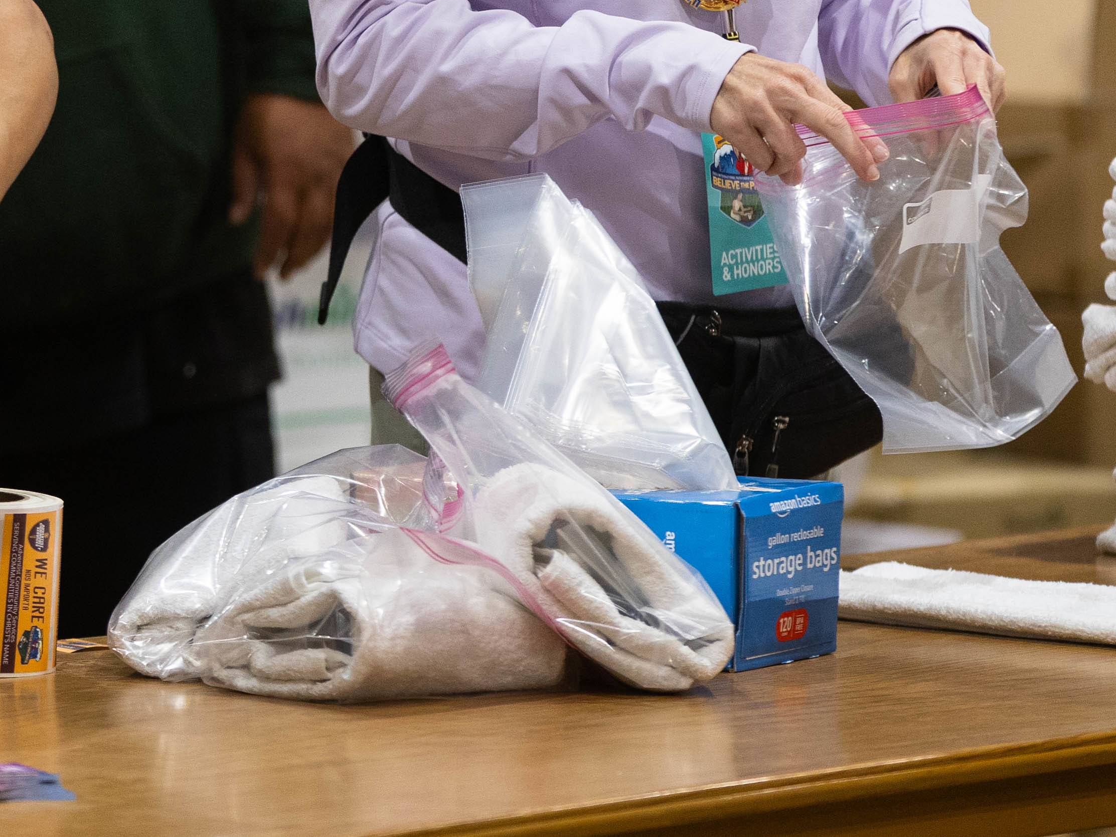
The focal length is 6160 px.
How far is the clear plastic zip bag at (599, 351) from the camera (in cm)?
369.9
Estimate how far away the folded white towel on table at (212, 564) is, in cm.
362.5
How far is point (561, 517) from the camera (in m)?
3.564
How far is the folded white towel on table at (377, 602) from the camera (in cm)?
355.9
